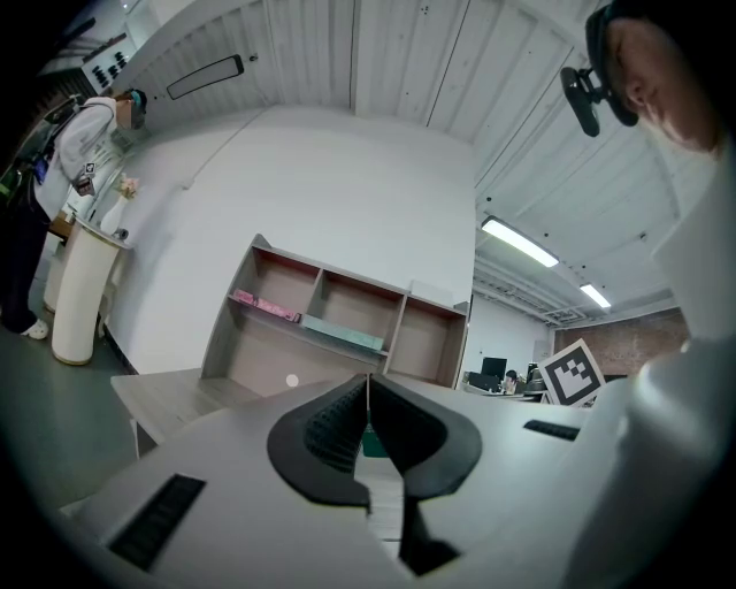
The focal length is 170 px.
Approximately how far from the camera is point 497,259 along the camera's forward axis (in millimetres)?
2508

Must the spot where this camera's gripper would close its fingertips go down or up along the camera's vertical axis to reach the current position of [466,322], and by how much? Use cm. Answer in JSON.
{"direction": "down", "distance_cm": 6.0}

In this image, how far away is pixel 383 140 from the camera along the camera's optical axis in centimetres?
101.2

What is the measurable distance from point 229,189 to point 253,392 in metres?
1.139

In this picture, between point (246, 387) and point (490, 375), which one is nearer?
point (246, 387)

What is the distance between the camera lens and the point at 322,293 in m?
0.688

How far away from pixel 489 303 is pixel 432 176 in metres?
3.793

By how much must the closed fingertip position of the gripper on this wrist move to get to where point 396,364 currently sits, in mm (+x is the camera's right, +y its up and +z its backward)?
(106, -234, -548)

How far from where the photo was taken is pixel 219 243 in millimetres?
719

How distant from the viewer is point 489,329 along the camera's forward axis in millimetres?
3472

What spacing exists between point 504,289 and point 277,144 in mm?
4493

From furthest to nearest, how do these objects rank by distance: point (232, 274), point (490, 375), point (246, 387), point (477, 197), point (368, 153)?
point (490, 375), point (477, 197), point (368, 153), point (232, 274), point (246, 387)

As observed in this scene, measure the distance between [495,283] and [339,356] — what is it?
3.919m

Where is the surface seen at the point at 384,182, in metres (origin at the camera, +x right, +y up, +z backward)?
(0.098, 0.631, -0.894)

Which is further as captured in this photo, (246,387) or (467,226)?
(467,226)

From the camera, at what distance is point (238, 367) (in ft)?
1.964

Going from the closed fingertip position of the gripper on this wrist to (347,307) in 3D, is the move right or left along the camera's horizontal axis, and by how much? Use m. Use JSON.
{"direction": "left", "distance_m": 0.089}

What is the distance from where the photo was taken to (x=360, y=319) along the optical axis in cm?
69.6

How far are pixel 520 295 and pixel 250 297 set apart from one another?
15.055 ft

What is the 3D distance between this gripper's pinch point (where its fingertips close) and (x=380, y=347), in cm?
42.0

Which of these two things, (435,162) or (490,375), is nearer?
(435,162)

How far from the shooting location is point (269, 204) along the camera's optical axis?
0.795m

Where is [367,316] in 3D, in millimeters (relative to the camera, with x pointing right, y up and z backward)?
(-1, -101, -700)

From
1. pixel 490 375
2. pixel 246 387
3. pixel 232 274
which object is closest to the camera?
pixel 246 387

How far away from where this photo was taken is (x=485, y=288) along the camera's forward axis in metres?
3.384

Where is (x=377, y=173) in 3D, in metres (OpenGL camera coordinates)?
(0.060, 0.708, -0.910)

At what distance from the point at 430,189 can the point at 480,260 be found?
216.7 cm
